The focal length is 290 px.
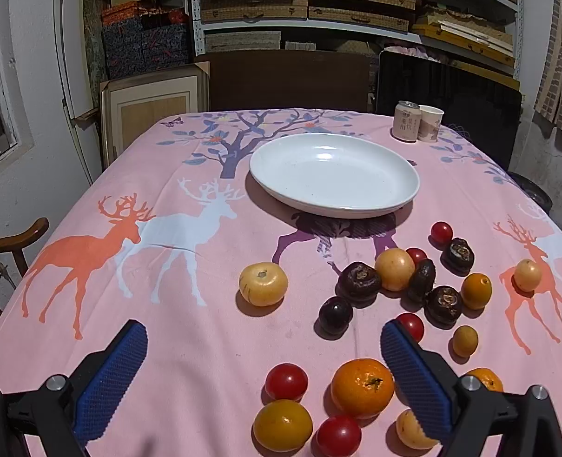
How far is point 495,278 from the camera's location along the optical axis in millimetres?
281

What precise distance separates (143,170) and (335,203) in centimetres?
32.8

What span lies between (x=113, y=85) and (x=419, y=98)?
1.674 metres

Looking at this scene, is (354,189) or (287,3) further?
(287,3)

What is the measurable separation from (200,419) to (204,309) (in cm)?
9.8

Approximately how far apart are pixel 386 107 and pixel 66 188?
173.1 cm

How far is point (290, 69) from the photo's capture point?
1307mm

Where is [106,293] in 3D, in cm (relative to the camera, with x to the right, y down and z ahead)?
(-17.8, 6.5, 24.8)

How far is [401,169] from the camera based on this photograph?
1.441ft

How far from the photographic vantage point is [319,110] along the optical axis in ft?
2.462

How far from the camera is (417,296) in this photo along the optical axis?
24.8cm

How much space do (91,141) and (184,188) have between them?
142.9 centimetres

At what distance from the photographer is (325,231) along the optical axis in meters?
0.348

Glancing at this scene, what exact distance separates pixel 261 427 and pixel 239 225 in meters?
0.245

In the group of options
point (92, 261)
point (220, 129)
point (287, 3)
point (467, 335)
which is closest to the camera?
point (467, 335)

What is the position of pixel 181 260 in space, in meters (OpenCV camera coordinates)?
(-0.105, 0.033, 0.287)

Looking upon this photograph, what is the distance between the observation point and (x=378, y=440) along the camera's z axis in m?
0.157

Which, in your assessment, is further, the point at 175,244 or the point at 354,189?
the point at 354,189

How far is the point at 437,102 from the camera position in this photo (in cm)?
126.5

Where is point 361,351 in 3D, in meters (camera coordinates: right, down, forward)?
(0.070, 0.103, 0.221)

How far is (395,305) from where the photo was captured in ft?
0.853

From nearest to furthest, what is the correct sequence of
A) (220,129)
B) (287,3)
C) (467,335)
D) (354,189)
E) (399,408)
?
(399,408)
(467,335)
(354,189)
(220,129)
(287,3)

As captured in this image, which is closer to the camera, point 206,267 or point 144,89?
point 206,267
